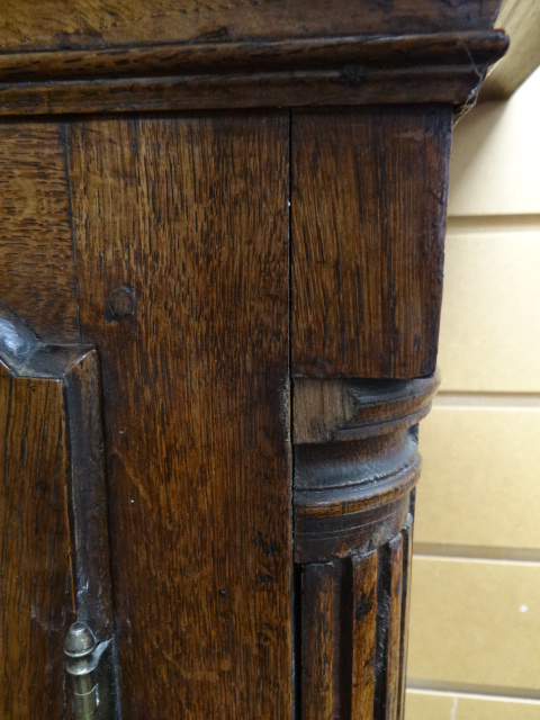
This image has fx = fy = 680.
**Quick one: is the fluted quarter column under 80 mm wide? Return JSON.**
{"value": true}

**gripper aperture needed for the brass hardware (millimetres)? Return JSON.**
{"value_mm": 15}

